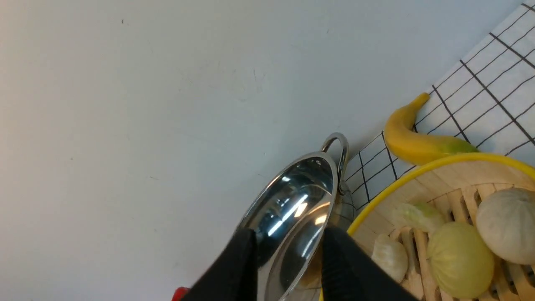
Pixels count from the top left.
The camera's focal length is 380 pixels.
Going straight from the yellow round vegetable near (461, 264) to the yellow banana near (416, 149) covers 0.196 m.
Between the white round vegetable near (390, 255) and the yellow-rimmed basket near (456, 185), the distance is 0.089 m.
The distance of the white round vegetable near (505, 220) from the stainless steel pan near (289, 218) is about 0.404 m.
